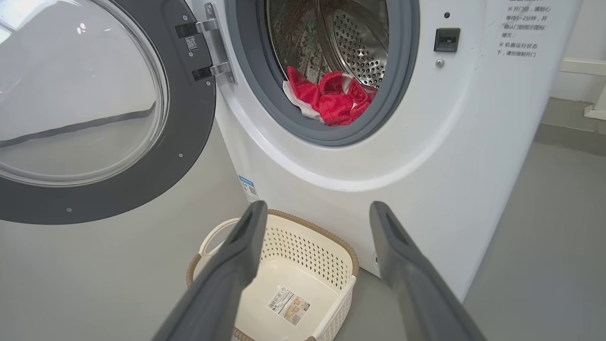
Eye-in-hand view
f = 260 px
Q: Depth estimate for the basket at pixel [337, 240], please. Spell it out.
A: Forty-seven centimetres
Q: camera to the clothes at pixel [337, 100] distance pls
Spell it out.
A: Forty-six centimetres
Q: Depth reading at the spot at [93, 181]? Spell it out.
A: Forty-four centimetres
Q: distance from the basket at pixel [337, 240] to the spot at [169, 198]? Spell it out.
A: Sixty-four centimetres
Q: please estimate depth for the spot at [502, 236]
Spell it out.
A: Fifty-four centimetres
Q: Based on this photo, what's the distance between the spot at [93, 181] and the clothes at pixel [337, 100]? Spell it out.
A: Forty-four centimetres
